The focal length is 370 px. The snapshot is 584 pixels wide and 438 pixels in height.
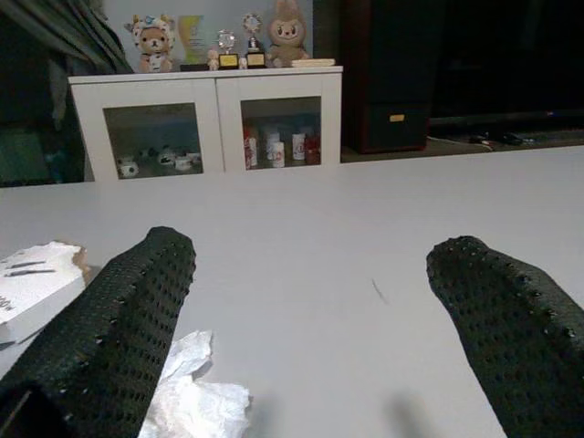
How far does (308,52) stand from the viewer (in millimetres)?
1366

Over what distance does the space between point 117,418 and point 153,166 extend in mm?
1067

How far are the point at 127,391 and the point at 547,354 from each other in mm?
75

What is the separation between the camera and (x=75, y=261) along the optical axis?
1.087ft

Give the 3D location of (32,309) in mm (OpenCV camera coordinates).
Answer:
(-196, 71, 278)

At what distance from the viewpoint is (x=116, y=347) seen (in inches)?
2.46

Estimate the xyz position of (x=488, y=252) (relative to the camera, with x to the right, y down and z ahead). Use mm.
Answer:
(46, 9, 86)

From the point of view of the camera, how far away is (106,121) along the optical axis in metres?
0.978

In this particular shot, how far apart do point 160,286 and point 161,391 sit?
15.8 centimetres

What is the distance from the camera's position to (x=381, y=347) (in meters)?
0.249

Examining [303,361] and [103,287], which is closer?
[103,287]

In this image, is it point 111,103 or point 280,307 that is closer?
point 280,307

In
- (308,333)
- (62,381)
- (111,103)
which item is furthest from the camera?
(111,103)

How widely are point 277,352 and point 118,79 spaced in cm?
92.6

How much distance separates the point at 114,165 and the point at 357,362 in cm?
96.8

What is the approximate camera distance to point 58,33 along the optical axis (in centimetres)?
115.0

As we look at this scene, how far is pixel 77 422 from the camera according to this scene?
0.054 meters

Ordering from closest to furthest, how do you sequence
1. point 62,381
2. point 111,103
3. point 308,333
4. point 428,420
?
point 62,381
point 428,420
point 308,333
point 111,103

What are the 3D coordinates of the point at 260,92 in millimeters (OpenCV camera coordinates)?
(-88, -336, 1019)

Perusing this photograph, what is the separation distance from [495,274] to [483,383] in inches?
1.04

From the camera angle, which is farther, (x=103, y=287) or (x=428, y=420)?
(x=428, y=420)

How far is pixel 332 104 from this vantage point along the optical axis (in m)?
1.068

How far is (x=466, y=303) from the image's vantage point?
0.298ft
